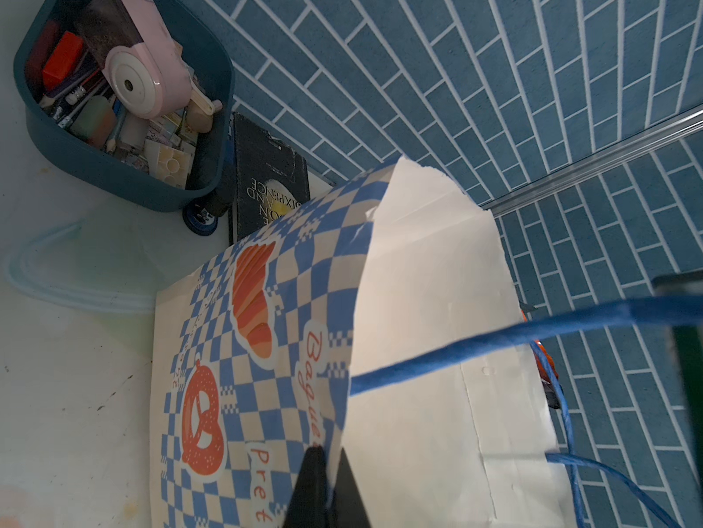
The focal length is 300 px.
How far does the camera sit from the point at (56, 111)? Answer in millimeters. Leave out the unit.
245
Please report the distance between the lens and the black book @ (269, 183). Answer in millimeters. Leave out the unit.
441
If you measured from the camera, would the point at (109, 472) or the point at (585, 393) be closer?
point at (109, 472)
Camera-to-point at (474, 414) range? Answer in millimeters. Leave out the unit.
262
